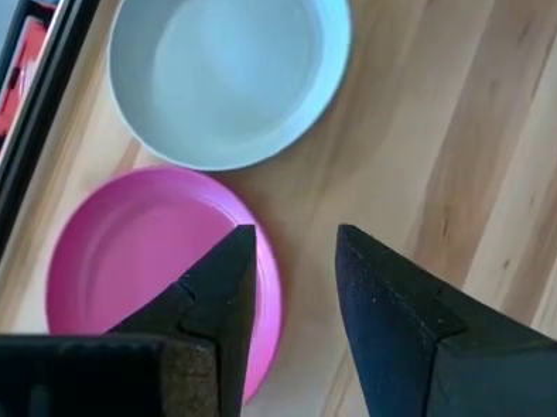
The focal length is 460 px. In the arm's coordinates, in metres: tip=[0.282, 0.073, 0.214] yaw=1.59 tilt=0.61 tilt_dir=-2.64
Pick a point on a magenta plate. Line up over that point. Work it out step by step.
Magenta plate: pixel (161, 212)
Where the gripper would land: (376, 249)
Gap right in the picture ≈ -0.165 m
Gap up in the picture ≈ 0.030 m
Picture right, in the arm's axes = (cos(yaw), sin(yaw)) = (cos(1.59), sin(1.59)) = (-0.019, 1.000)
Picture up, in the arm's axes = (-sin(yaw), cos(yaw)) = (-1.000, -0.019)
Move = gap right * picture right + gap up * picture up = -0.165 * (-0.019, 1.000) + 0.030 * (-1.000, -0.019) = (-0.027, -0.166) m
Goal = tip + move = (0.282, 0.073) + (-0.027, -0.166) = (0.255, -0.093) m
Distance to move = sqrt((-0.027)^2 + (-0.166)^2) = 0.168 m
Lined up before moving (within 0.02 m)? 0.168 >= 0.02, so no
